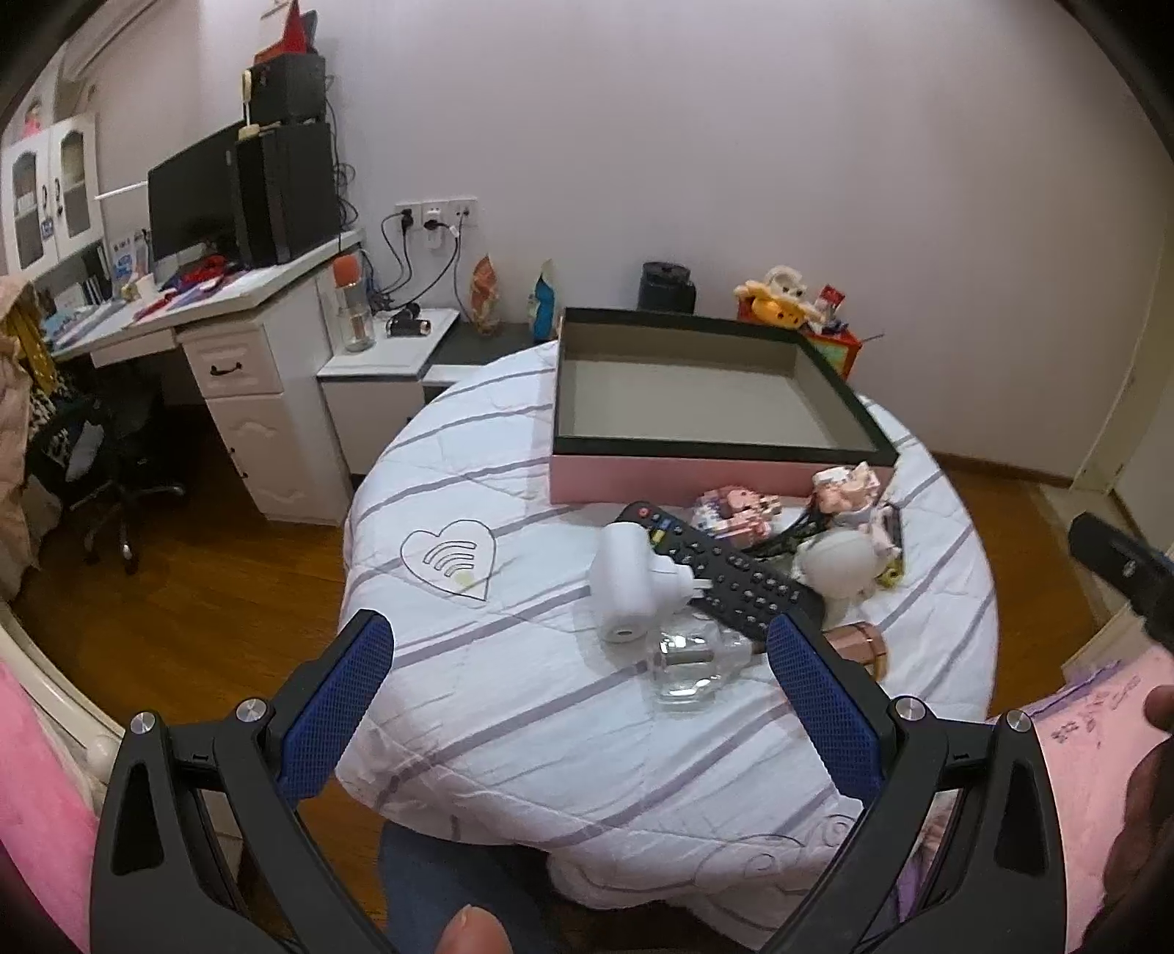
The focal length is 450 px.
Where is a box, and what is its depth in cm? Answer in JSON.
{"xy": [670, 409], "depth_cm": 42.0}
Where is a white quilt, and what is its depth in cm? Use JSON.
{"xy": [507, 726], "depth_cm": 20.6}
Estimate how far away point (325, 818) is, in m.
0.646
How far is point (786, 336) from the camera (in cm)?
47.2
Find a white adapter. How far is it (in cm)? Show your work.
Location: (637, 588)
Endpoints: (599, 629), (658, 554)
Apparent size = sqrt((658 - 599)^2 + (629 - 554)^2) = 95 px
Actual size ≈ 5.2 cm
Distance from the camera = focal length * actual size / apparent size = 450 * 5.2 / 95 = 24.6 cm
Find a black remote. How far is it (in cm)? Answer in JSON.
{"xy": [748, 594], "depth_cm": 25.6}
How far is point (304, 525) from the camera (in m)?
1.205
